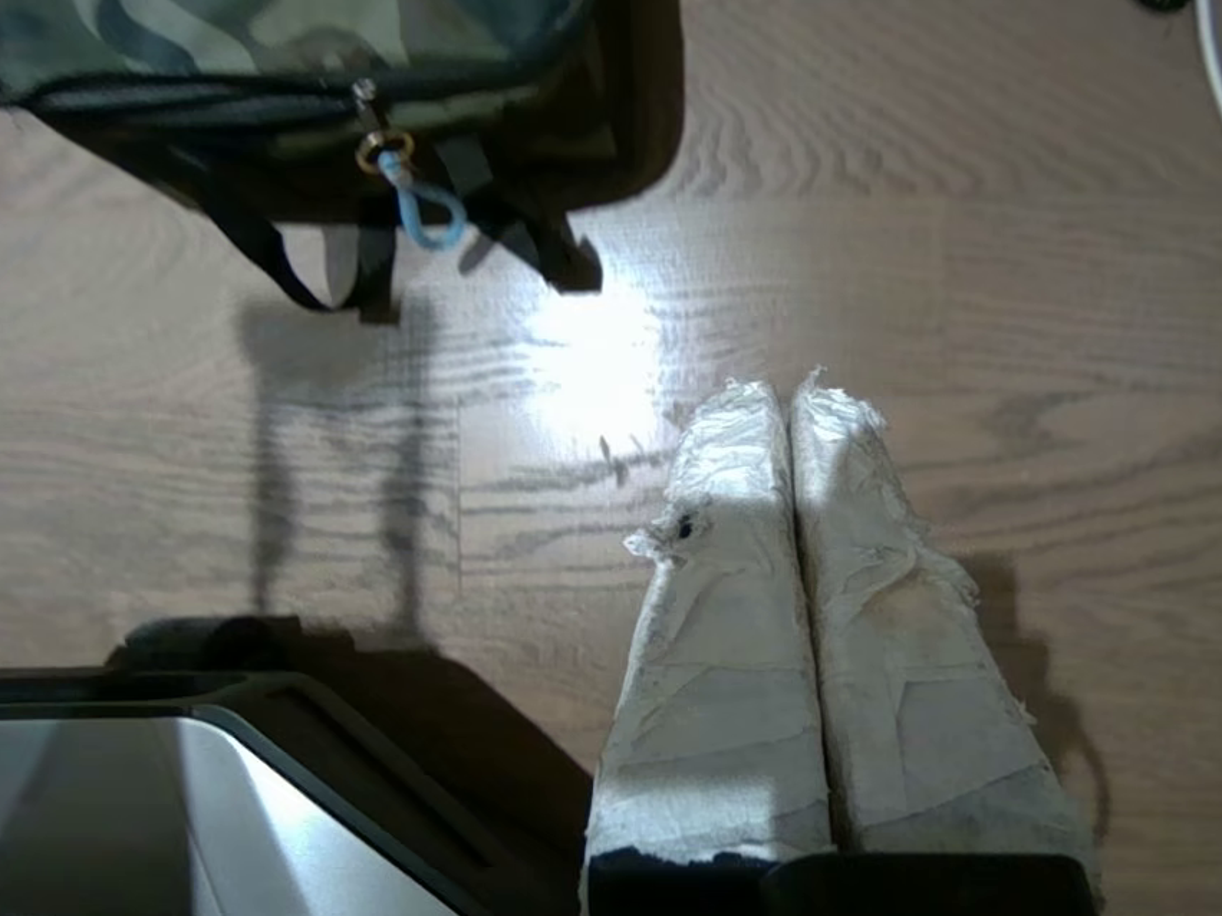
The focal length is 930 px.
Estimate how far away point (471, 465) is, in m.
0.623
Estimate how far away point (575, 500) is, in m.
0.620
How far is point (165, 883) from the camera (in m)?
0.373
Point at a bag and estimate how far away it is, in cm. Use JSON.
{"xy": [384, 89], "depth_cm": 44.6}
